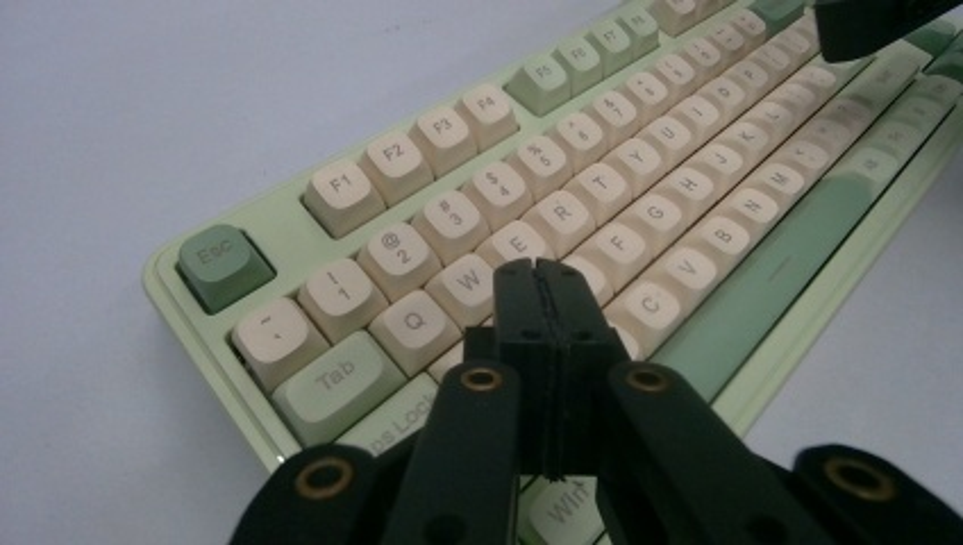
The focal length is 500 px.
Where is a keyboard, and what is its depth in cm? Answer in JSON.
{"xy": [693, 162], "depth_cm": 17.0}
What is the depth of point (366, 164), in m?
0.148
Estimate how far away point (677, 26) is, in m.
0.211
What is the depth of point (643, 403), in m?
0.062
